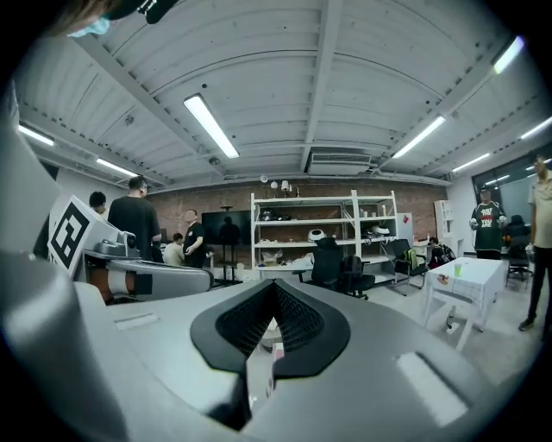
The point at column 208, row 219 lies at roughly 257.9 cm from the camera.
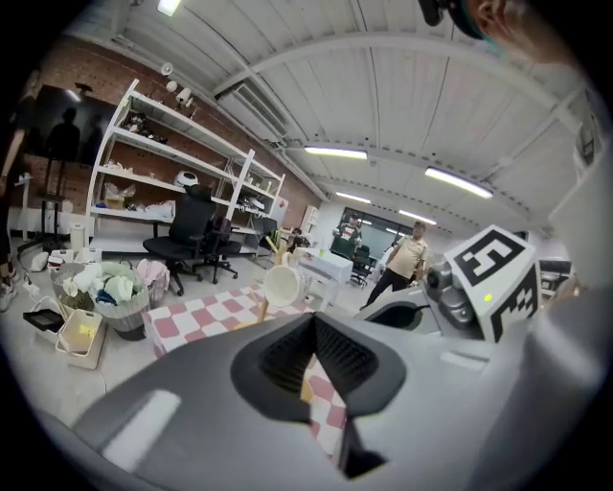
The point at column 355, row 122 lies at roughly 175.3 cm from the camera.
